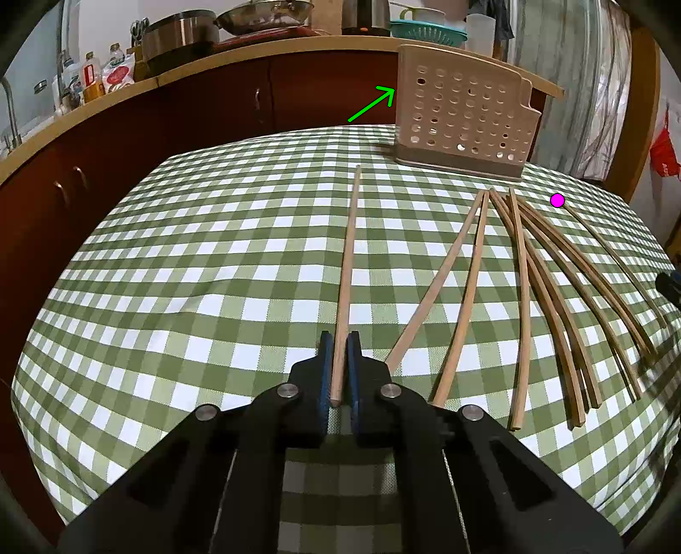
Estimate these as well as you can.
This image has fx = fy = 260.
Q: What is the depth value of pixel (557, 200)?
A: 256 millimeters
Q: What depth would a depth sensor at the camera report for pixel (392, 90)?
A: 509 millimeters
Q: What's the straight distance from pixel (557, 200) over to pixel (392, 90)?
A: 459 millimeters
